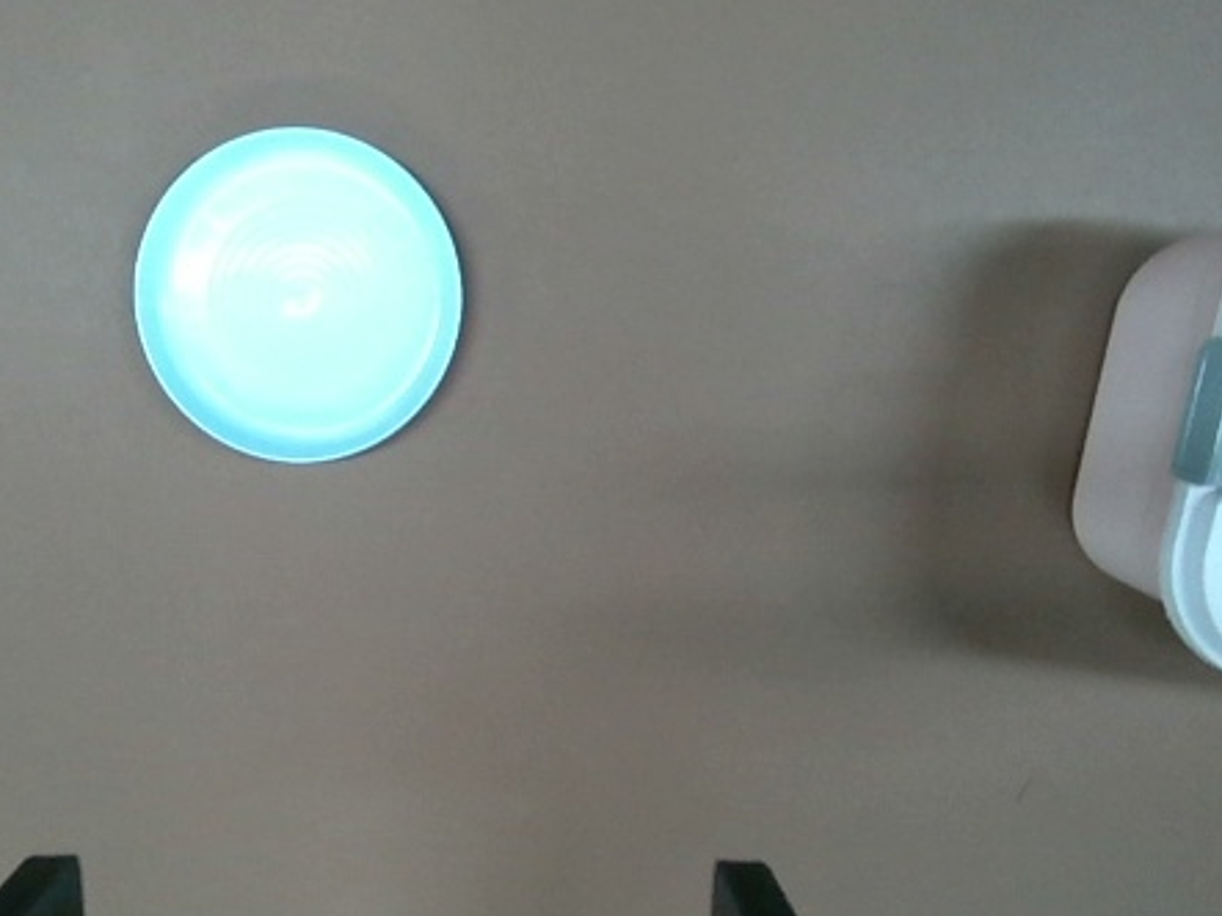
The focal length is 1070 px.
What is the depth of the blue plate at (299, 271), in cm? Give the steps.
Real span ≈ 18.7 cm
Edges: (299, 128), (299, 462)
Span in the image = 462 - 128 = 334 px
Depth = focal length * real span / span in the image = 1070 * 18.7 / 334 = 59.9 cm
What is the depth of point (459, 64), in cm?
59.7
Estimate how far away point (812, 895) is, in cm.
67.5
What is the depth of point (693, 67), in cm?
59.4
